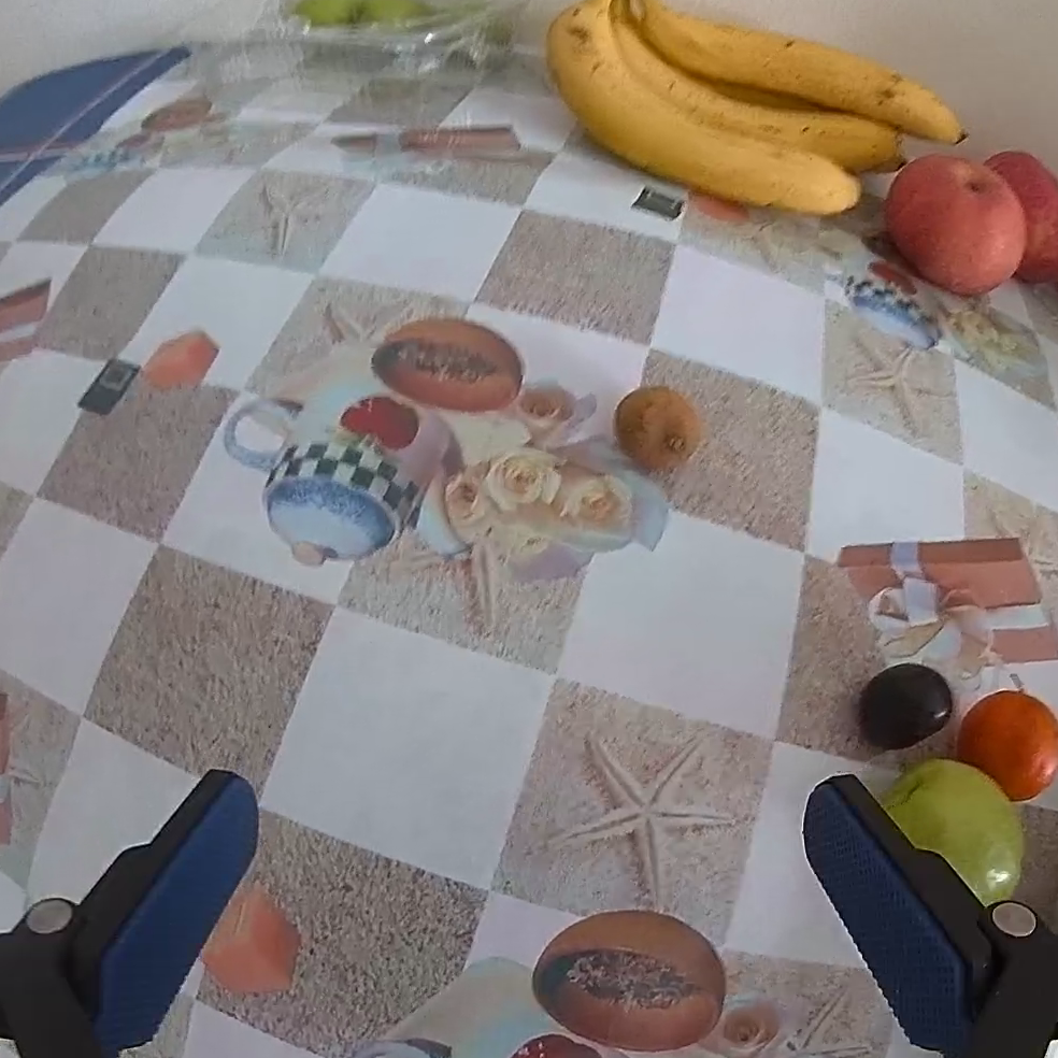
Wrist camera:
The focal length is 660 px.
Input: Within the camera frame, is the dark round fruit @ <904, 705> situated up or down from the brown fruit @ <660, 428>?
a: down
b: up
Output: a
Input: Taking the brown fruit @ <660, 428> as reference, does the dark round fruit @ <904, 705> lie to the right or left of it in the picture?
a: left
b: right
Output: b
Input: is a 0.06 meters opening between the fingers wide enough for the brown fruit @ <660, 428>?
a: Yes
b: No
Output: a
